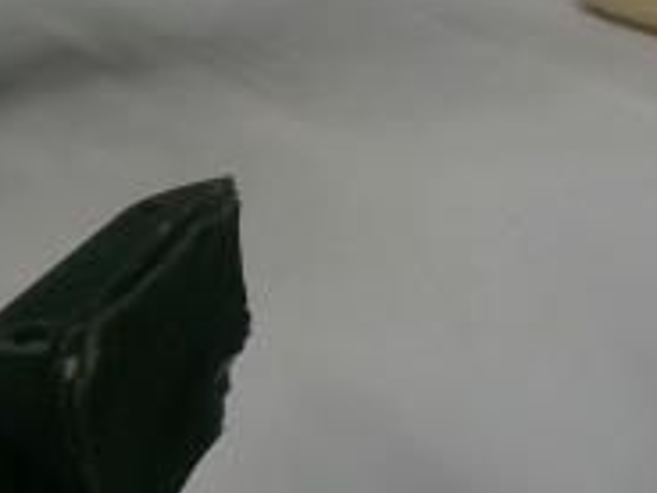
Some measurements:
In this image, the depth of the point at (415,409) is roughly 8 in.
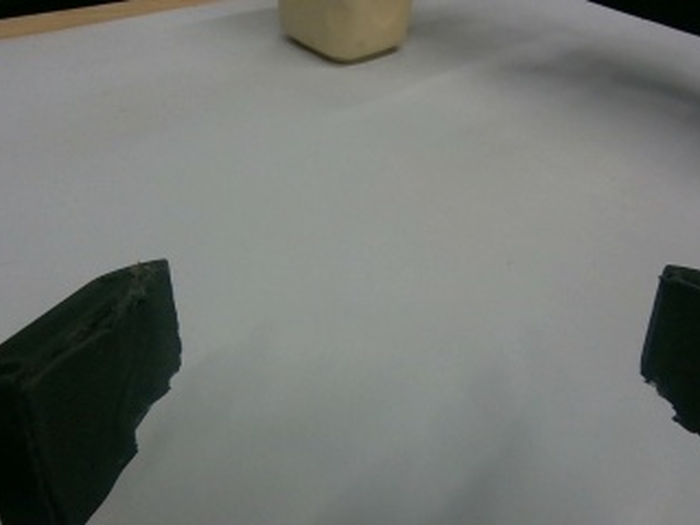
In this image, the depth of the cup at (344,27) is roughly 13 in.
